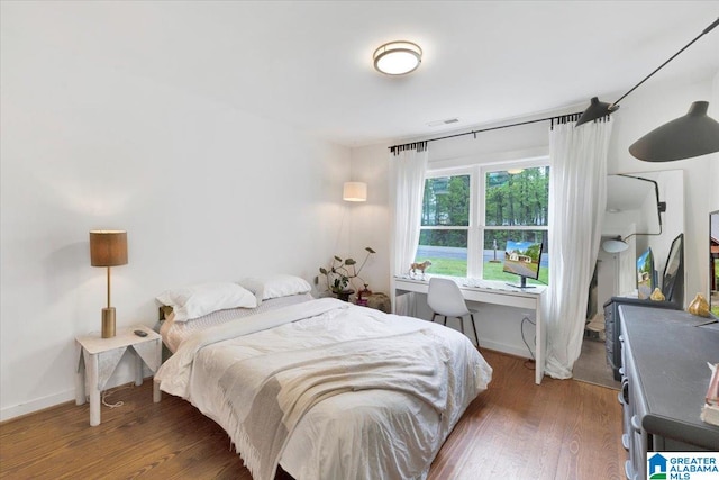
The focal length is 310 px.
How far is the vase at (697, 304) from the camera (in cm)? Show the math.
Edges: (699, 293), (699, 316)
Real span ≈ 13.1 cm
Apparent span = 316 - 293 = 23 px
Depth = focal length × real span / apparent span = 310 × 13.1 / 23 = 176.6 cm
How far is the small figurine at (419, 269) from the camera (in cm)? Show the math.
Edges: (410, 265), (431, 265)
Real span ≈ 26.5 cm
Apparent span = 431 - 410 = 21 px
Depth = focal length × real span / apparent span = 310 × 26.5 / 21 = 391.2 cm
